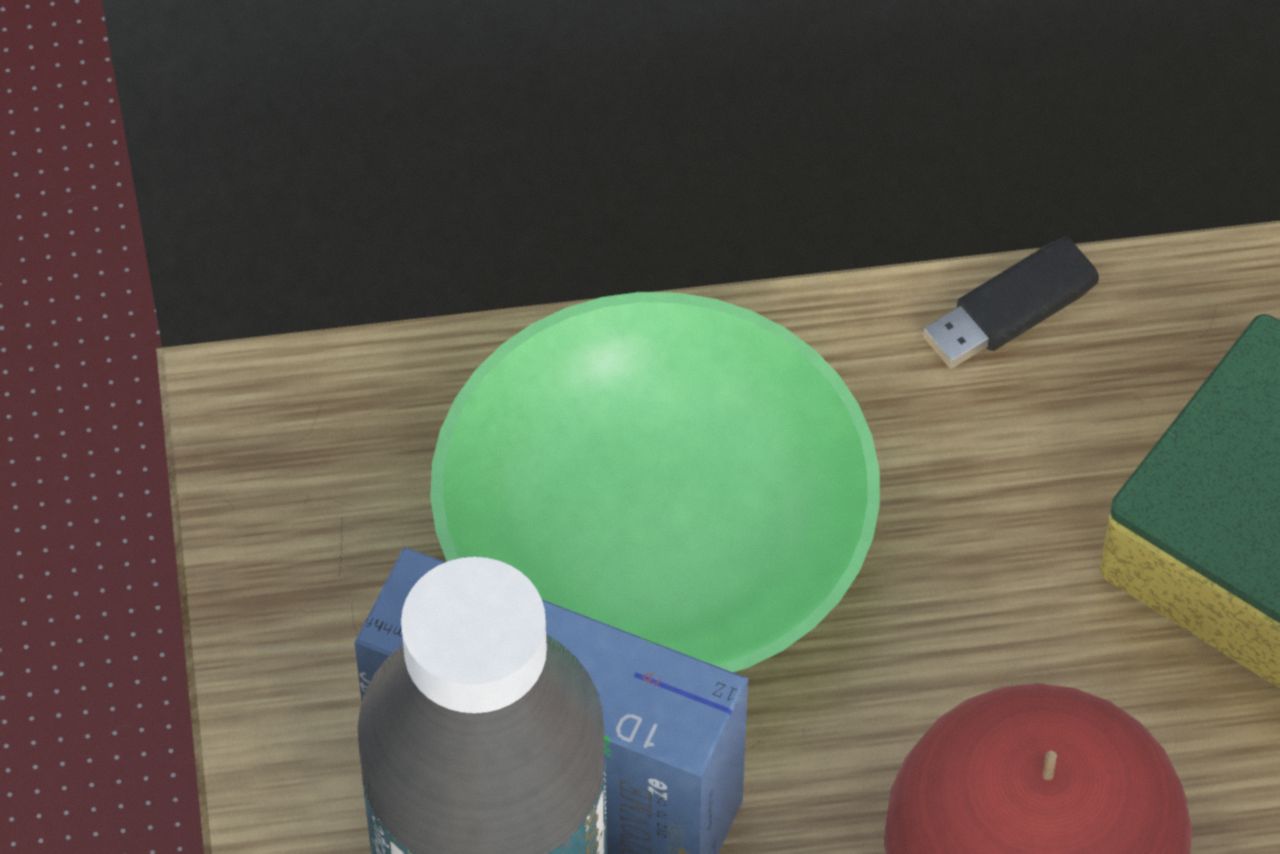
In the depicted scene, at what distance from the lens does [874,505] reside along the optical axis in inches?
45.38

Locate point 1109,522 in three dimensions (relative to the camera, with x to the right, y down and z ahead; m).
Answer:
(0.115, 0.023, 1.149)

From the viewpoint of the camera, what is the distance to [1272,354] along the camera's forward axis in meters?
1.162

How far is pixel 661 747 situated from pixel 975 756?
2.84 inches

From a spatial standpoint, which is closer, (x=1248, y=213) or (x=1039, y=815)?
(x=1039, y=815)

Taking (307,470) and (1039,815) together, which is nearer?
(1039,815)

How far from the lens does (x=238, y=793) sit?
3.752 feet

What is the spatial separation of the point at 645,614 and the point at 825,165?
36.3 centimetres

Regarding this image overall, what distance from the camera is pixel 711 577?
1168 millimetres

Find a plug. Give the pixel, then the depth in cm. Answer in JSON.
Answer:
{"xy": [1013, 302], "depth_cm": 120.3}

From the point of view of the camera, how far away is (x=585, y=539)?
117.4 centimetres

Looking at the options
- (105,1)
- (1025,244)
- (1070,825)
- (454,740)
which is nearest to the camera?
(454,740)

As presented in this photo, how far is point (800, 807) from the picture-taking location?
3.745ft

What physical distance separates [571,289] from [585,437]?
0.359m

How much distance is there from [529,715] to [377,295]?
21.58 inches

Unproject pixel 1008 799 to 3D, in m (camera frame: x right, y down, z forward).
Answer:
(0.084, 0.085, 1.071)

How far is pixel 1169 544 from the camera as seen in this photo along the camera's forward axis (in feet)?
3.728

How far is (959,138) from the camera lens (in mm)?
1494
